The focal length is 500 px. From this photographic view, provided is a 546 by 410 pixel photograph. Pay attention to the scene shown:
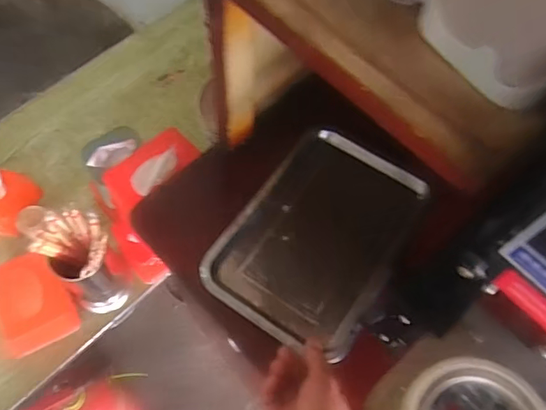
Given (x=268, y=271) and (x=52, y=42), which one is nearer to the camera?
(x=268, y=271)

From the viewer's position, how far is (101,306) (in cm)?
89.6

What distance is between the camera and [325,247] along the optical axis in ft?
2.149

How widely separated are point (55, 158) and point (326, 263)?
641 mm

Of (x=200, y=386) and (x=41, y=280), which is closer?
(x=41, y=280)

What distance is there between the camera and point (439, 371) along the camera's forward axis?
41.1cm

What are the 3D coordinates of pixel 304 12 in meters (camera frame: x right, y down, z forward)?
(0.026, -0.162, 0.422)

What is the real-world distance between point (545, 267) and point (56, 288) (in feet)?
2.471

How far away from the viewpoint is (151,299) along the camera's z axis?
4.114ft

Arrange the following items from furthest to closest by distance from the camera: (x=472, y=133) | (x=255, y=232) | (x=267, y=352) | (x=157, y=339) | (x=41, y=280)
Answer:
1. (x=157, y=339)
2. (x=41, y=280)
3. (x=255, y=232)
4. (x=267, y=352)
5. (x=472, y=133)

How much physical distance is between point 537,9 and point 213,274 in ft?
1.393

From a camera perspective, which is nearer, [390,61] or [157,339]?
[390,61]

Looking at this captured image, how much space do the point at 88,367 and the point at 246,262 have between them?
75.4 cm

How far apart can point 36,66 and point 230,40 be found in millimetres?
1425

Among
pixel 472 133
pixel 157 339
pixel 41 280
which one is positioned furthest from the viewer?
pixel 157 339

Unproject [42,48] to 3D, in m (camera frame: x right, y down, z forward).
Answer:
(-0.782, -0.529, 1.659)

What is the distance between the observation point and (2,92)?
1658 millimetres

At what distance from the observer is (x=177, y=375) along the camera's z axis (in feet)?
4.104

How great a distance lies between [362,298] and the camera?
1.997 ft

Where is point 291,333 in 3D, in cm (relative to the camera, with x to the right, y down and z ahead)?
(2.1, 14.9, 58.0)

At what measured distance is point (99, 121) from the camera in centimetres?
105.0

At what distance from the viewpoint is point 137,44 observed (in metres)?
1.158

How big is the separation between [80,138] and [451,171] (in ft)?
2.773
